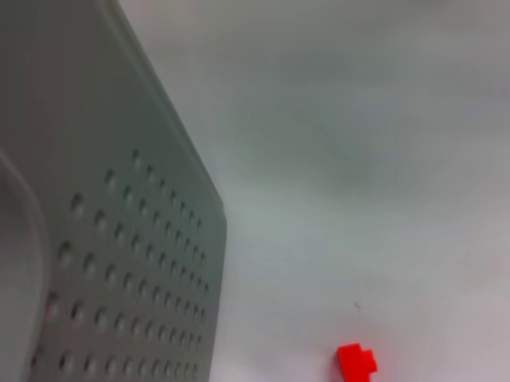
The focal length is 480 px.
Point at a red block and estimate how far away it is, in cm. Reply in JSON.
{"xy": [356, 362], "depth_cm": 19.7}
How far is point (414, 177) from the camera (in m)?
0.231
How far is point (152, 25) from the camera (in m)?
0.289
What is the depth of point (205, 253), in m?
0.189
